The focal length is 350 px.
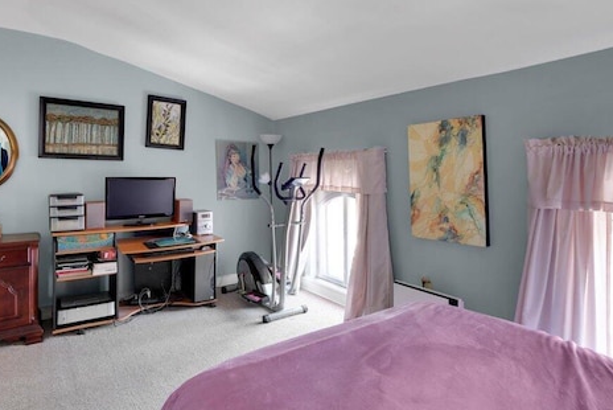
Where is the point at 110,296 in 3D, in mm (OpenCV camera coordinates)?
(-1864, 855, 3384)

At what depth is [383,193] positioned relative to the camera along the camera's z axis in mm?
3336

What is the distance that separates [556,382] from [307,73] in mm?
2667

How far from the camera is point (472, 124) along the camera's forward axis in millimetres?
2608

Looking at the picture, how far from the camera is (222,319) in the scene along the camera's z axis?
3577 millimetres

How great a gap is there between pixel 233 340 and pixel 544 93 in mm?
2998

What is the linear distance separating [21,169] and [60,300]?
50.5 inches

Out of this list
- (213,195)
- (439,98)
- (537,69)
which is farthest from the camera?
(213,195)

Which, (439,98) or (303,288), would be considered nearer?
(439,98)

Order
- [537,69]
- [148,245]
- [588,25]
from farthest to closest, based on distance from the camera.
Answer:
[148,245], [537,69], [588,25]

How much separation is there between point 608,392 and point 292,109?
3592 mm

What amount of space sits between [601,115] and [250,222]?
3735 mm

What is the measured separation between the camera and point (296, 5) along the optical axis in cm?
207

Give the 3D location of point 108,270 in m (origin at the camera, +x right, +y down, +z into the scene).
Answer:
(-1.84, 0.59, 3.30)

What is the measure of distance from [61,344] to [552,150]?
155 inches

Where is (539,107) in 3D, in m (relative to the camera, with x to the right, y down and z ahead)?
(1.52, -0.64, 2.28)

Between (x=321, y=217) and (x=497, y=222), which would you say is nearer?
(x=497, y=222)

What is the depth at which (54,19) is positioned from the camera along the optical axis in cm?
285

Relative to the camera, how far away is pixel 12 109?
3155 mm

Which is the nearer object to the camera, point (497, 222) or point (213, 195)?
point (497, 222)

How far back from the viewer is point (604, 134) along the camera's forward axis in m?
2.03

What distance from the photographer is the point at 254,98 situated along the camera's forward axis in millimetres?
4062

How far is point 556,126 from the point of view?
87.1 inches
